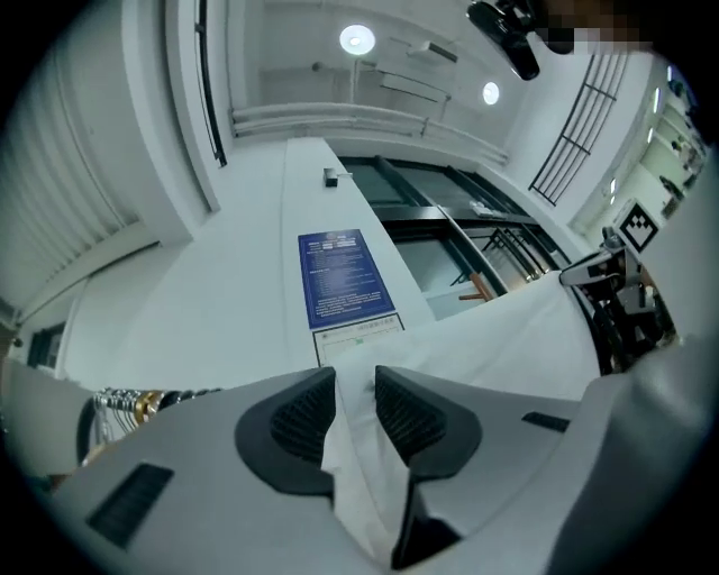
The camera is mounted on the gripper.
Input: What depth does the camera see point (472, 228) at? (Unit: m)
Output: Approximately 1.665 m
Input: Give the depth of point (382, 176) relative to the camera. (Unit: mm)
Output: Approximately 2460 mm
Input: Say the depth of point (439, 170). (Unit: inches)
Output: Approximately 121.4 in
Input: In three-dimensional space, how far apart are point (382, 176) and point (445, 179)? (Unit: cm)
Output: Approximately 156.1 cm
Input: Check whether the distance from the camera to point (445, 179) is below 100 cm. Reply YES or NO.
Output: NO
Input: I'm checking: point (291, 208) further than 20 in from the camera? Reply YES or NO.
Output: YES
